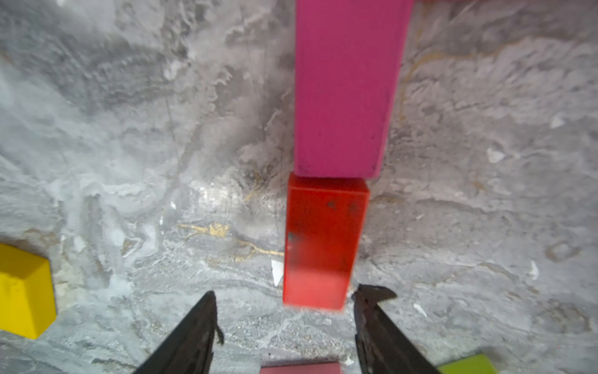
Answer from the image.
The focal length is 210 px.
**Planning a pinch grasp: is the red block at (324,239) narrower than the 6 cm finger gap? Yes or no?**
yes

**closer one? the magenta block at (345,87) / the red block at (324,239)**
the magenta block

